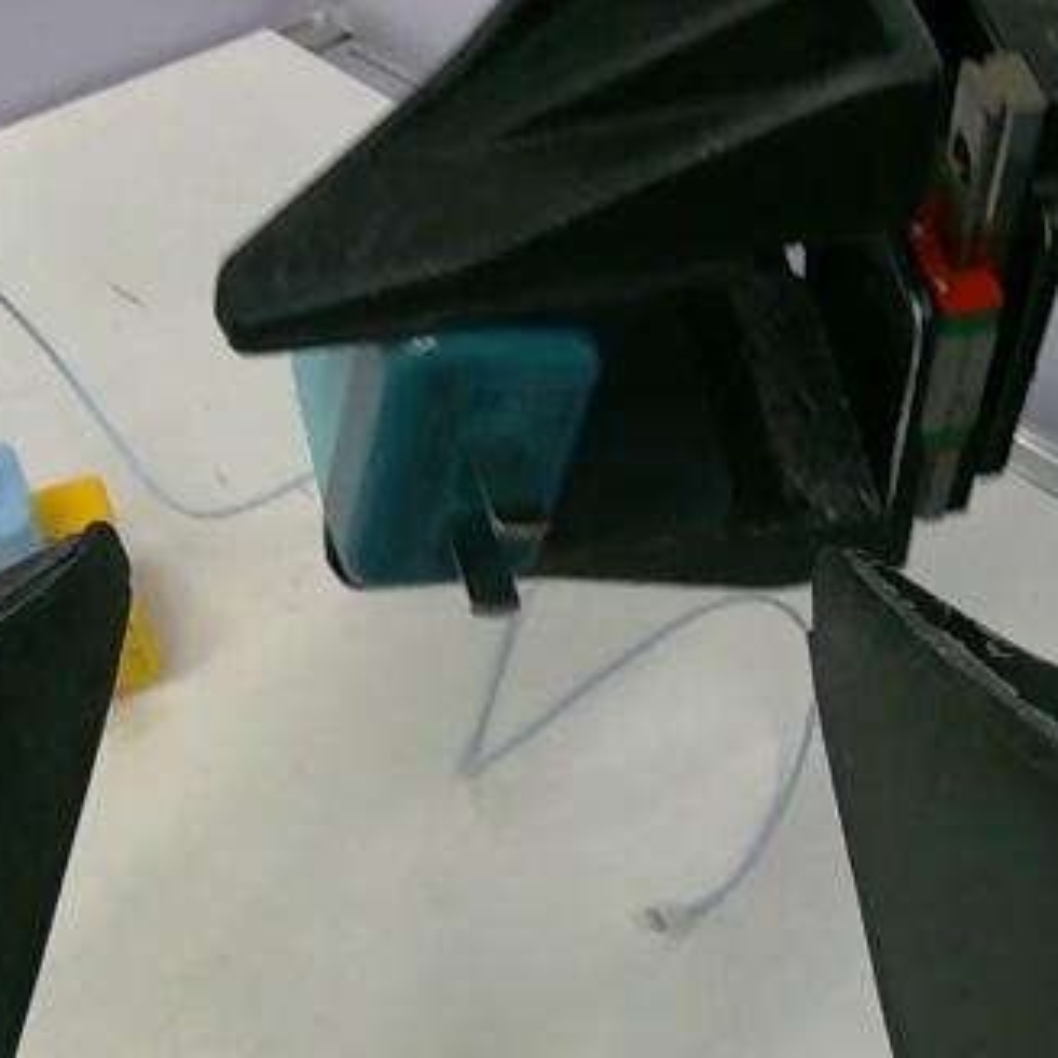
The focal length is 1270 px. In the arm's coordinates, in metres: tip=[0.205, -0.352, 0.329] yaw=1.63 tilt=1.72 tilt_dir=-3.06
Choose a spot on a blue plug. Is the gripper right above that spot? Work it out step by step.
Blue plug: at (444, 435)
Where the gripper would land: below the image
Error right in the image ~ -0.004 m
Error up in the image ~ 0.009 m
Image right, in the arm's axes = (cos(yaw), sin(yaw)) = (cos(1.63), sin(1.63)) = (-0.059, 0.998)
Image up, in the arm's axes = (-sin(yaw), cos(yaw)) = (-0.998, -0.059)
Move = error right * image right + error up * image up = -0.004 * (-0.059, 0.998) + 0.009 * (-0.998, -0.059) = (-0.009, -0.005) m
Target = tip + move = (0.205, -0.352) + (-0.009, -0.005) = (0.196, -0.357) m
Length of the move = sqrt((-0.009)**2 + (-0.005)**2) = 0.010 m
Lined up (within 0.02 m)? 0.010 < 0.02, so yes
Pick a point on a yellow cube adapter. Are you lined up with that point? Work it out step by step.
Yellow cube adapter: at (79, 493)
Where the gripper would land: below the image
Error right in the image ~ -0.126 m
Error up in the image ~ 0.227 m
Image right, in the arm's axes = (cos(yaw), sin(yaw)) = (cos(1.63), sin(1.63)) = (-0.059, 0.998)
Image up, in the arm's axes = (-sin(yaw), cos(yaw)) = (-0.998, -0.059)
Move = error right * image right + error up * image up = -0.126 * (-0.059, 0.998) + 0.227 * (-0.998, -0.059) = (-0.219, -0.139) m
Target = tip + move = (0.205, -0.352) + (-0.219, -0.139) = (-0.014, -0.491) m
Length of the move = sqrt((-0.219)**2 + (-0.139)**2) = 0.259 m
Lined up (within 0.02 m)? 0.259 >= 0.02, so no
